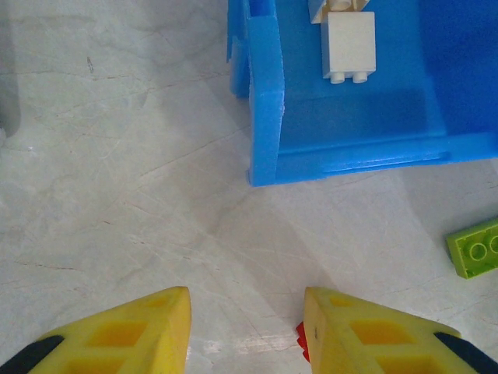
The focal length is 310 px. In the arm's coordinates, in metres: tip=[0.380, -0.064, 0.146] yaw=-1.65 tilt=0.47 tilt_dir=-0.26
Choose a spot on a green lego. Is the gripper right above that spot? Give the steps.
Green lego: at (472, 245)
Spot straight below the gripper: (230, 238)
Gap right in the image ≈ 0.174 m
Gap up in the image ≈ -0.007 m
Image right, in the arm's axes = (cos(yaw), sin(yaw)) = (cos(-1.65), sin(-1.65)) = (-0.079, -0.997)
Image up, in the arm's axes = (-sin(yaw), cos(yaw)) = (0.997, -0.079)
Move = gap right × image right + gap up × image up = 0.174 × (-0.079, -0.997) + (-0.007) × (0.997, -0.079) = (-0.021, -0.173) m
Target = tip + move = (0.380, -0.064) + (-0.021, -0.173) = (0.359, -0.237) m
Length of the move = √((-0.021)² + (-0.173)²) = 0.174 m
Lined up (within 0.02 m)? 0.174 ≥ 0.02, so no
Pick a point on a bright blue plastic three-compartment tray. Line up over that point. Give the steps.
Bright blue plastic three-compartment tray: at (426, 109)
Spot straight below the gripper: (230, 238)
Gap right in the image ≈ 0.141 m
Gap up in the image ≈ 0.091 m
Image right, in the arm's axes = (cos(yaw), sin(yaw)) = (cos(-1.65), sin(-1.65)) = (-0.079, -0.997)
Image up, in the arm's axes = (-sin(yaw), cos(yaw)) = (0.997, -0.079)
Move = gap right × image right + gap up × image up = 0.141 × (-0.079, -0.997) + 0.091 × (0.997, -0.079) = (0.080, -0.148) m
Target = tip + move = (0.380, -0.064) + (0.080, -0.148) = (0.460, -0.212) m
Length of the move = √(0.080² + (-0.148)²) = 0.168 m
Lined up before moving (within 0.02 m)? 0.168 ≥ 0.02, so no
